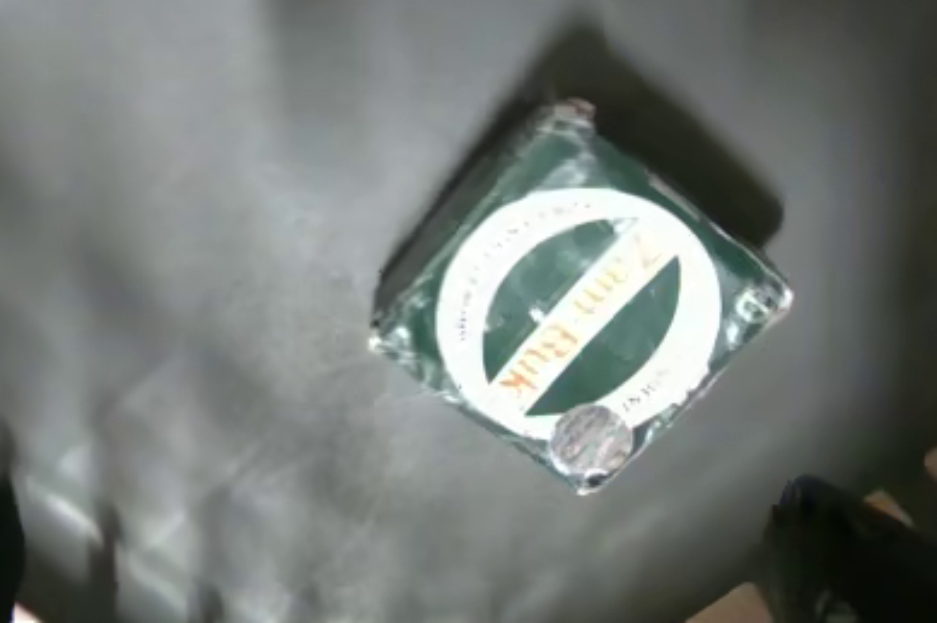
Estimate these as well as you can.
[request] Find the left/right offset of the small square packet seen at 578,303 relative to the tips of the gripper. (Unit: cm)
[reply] 3.9 centimetres right
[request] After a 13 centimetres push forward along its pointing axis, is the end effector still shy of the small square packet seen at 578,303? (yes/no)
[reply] no
